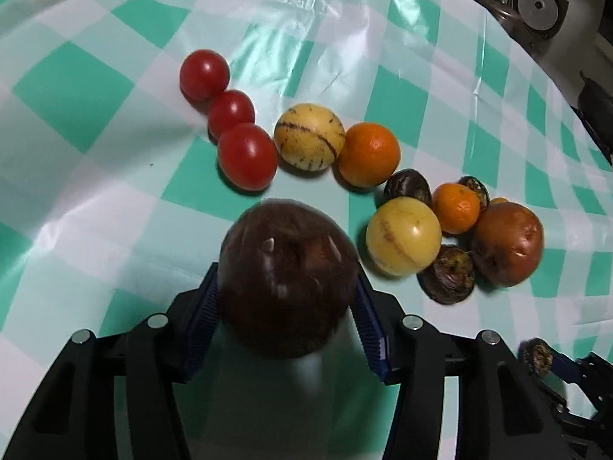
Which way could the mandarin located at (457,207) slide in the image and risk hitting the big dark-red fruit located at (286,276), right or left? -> Left.
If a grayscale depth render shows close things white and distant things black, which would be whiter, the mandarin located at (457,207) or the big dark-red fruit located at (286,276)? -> The big dark-red fruit.
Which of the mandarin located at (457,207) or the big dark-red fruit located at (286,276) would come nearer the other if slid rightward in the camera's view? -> The big dark-red fruit.
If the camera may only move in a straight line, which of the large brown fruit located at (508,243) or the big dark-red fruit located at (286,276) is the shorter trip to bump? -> The big dark-red fruit.
